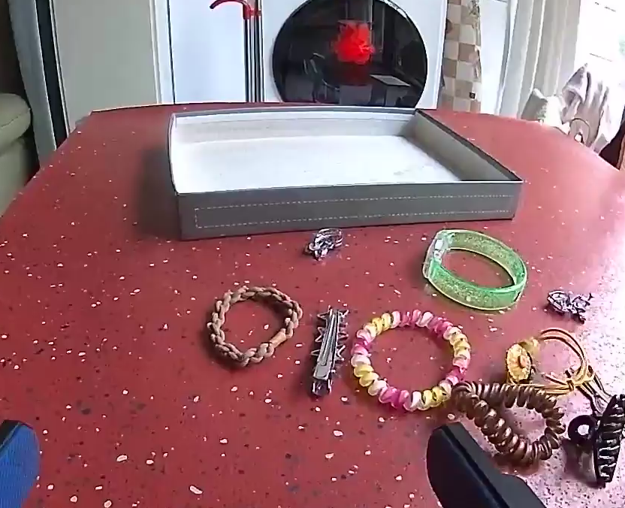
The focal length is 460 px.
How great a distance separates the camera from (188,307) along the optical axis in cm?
26.3

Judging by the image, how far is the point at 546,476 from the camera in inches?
7.12

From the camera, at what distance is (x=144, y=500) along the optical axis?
0.159 meters

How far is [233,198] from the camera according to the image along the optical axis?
313mm

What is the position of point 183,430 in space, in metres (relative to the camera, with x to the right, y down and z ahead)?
(-0.056, 0.079, 0.191)

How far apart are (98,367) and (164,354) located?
0.119 feet

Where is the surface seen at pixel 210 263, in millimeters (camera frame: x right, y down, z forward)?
(-67, 6, 301)

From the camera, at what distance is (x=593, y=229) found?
0.404 m

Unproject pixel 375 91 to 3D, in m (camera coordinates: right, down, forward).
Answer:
(0.219, -0.527, 1.442)

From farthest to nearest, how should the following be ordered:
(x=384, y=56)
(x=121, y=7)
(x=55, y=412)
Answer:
1. (x=384, y=56)
2. (x=121, y=7)
3. (x=55, y=412)

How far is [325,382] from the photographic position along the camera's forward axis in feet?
0.704

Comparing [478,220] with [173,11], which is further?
[173,11]

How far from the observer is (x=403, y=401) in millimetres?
210

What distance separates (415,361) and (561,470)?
0.099 m

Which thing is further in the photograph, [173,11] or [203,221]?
[173,11]

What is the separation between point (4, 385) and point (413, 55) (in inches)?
58.22

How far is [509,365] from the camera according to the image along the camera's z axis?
227mm

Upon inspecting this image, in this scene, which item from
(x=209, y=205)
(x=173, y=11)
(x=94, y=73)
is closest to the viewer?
(x=209, y=205)

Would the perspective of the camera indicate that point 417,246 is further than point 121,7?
No

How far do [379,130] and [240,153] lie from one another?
180 mm

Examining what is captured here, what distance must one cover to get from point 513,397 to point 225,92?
139.9 centimetres

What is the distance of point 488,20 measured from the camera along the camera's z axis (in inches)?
58.76

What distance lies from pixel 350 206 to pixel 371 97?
1.219 meters
